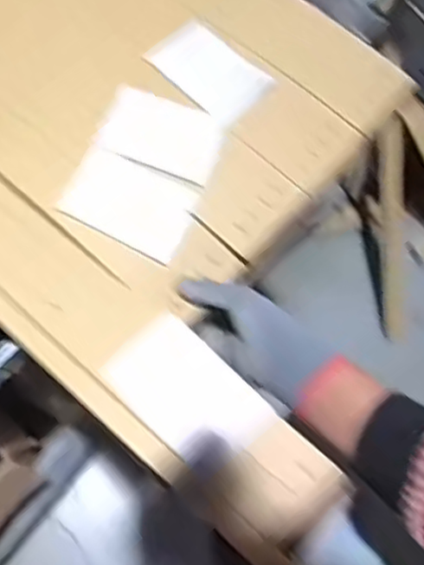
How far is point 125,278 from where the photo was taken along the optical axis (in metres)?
0.557

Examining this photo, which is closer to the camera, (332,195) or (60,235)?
(60,235)

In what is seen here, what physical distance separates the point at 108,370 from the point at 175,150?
218 millimetres

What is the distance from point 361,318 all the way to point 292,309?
0.546 feet

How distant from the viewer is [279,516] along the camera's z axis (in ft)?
1.612

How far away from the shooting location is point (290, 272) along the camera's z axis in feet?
5.558

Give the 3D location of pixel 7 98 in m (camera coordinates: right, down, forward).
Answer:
(-0.201, -0.182, 0.591)

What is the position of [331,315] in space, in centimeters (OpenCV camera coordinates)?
(29.3, 7.5, 169.0)

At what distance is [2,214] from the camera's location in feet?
1.820

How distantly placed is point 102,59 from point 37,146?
124mm

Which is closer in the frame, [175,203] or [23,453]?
[175,203]

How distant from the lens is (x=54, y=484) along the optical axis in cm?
116.6

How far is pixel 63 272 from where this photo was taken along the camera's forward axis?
0.543 m

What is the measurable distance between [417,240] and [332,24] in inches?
38.06

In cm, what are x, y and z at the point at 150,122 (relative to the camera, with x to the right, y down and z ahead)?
(-5.9, -15.6, 60.4)

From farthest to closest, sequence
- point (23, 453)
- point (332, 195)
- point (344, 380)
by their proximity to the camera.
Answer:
point (332, 195), point (23, 453), point (344, 380)

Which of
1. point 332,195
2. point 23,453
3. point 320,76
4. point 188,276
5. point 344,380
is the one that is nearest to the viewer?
point 344,380

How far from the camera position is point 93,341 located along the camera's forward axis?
52.3cm

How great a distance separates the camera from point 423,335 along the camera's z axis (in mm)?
1664

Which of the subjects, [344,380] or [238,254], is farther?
[238,254]

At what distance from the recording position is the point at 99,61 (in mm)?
624

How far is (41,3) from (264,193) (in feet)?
1.042

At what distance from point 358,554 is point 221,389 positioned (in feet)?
0.632
